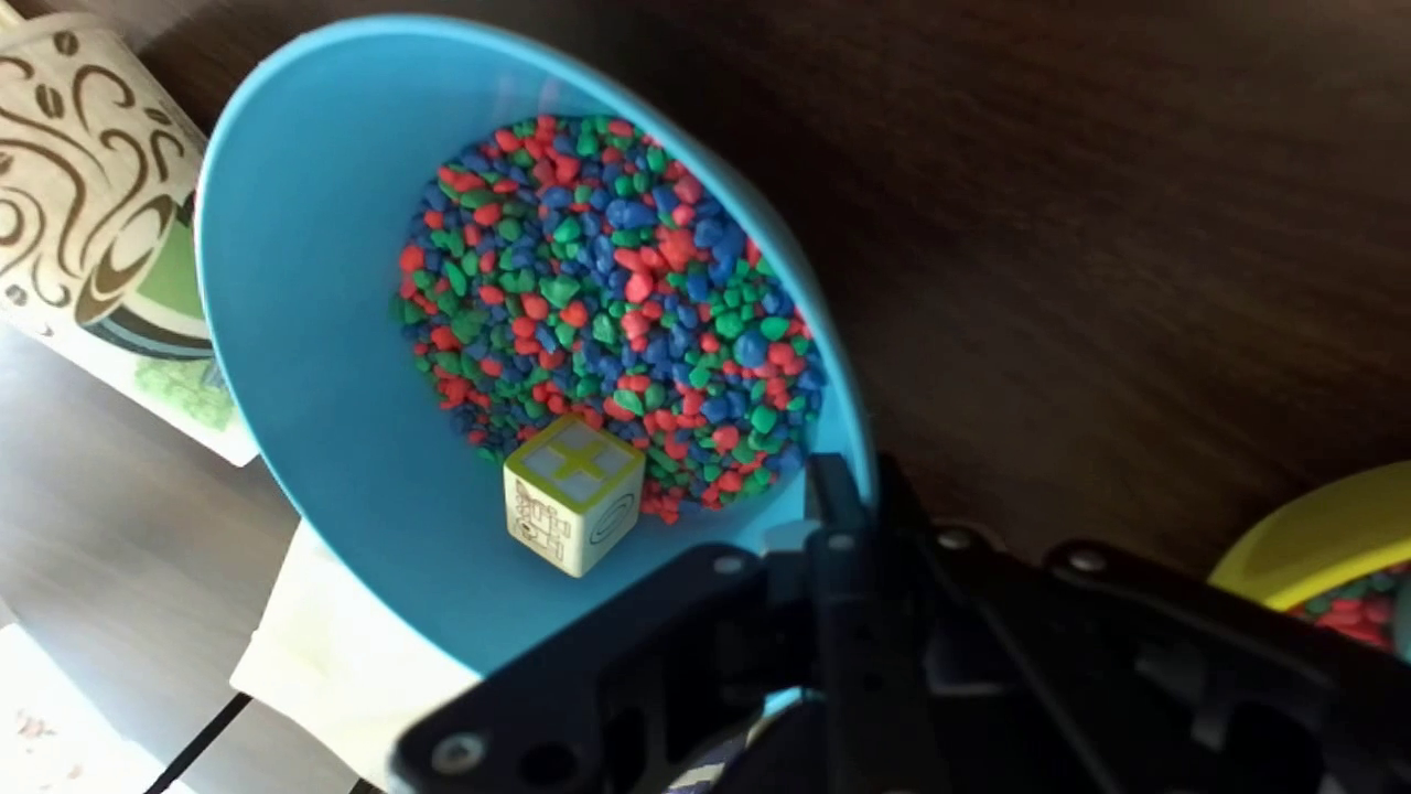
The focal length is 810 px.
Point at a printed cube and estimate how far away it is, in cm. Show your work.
Position in the image: (573, 492)
Edges: (531, 551), (609, 434)
Span in the image = sqrt((609 - 531)^2 + (551 - 434)^2) = 141 px
Real span: about 4.3 cm
Depth = focal length * real span / span in the image = 810 * 4.3 / 141 = 24.7 cm
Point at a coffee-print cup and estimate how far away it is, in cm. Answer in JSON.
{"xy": [98, 189], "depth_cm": 23.0}
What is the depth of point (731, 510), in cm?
25.1
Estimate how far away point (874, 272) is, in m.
0.228
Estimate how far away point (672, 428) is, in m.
0.240
